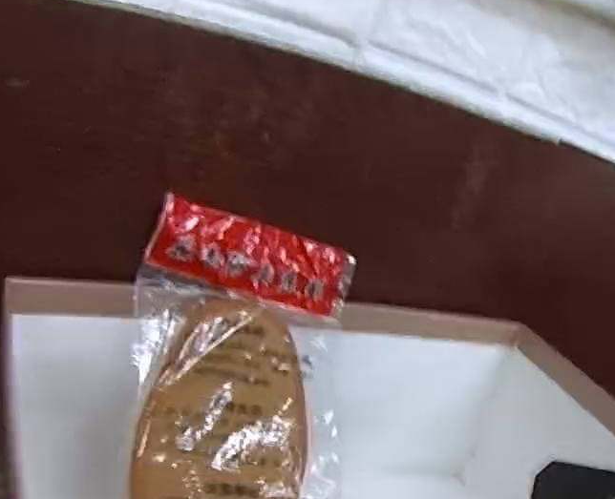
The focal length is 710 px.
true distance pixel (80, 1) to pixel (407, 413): 28.8 centimetres
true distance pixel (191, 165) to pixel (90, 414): 11.9 centimetres
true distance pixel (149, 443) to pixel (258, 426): 4.9 centimetres
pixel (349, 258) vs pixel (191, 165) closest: pixel (191, 165)
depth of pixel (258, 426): 30.2 centimetres
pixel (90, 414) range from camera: 31.2 centimetres
